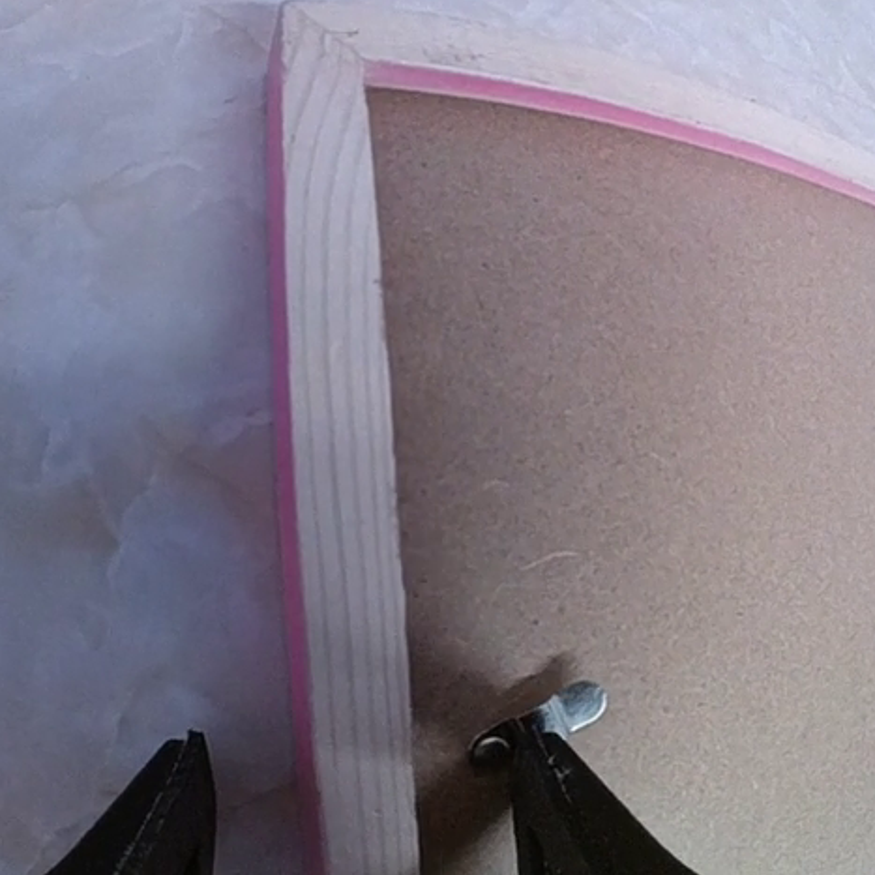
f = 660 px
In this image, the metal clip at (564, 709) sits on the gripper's right.
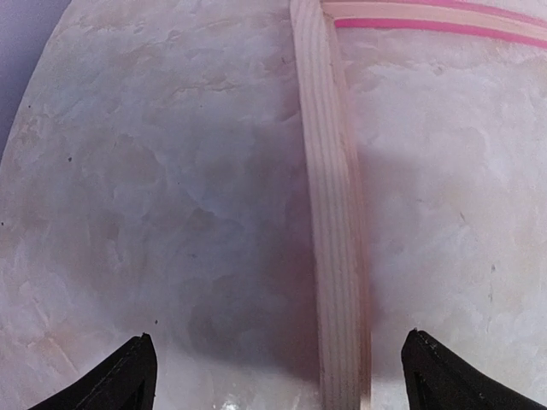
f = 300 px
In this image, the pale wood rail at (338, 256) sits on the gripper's right.
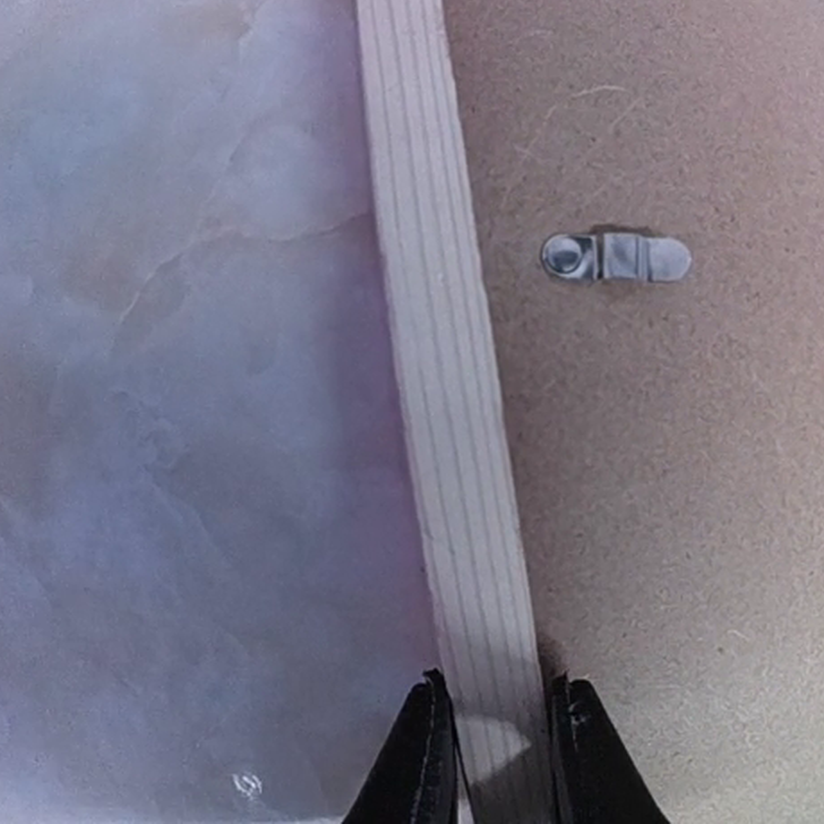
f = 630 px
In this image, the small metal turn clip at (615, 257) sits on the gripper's right.
